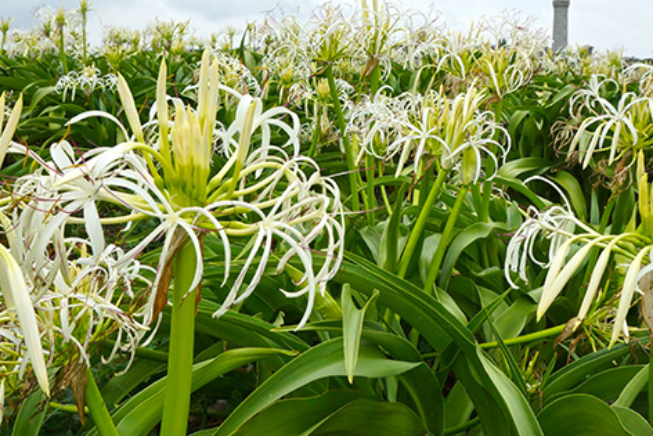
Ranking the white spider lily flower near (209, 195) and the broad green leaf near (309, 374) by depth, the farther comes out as the broad green leaf.
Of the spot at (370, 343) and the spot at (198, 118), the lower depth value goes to the spot at (198, 118).
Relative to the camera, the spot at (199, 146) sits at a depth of 0.739 metres.
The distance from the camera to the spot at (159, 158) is 0.749 metres.
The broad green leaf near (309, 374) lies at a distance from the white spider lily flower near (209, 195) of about 0.344 metres.
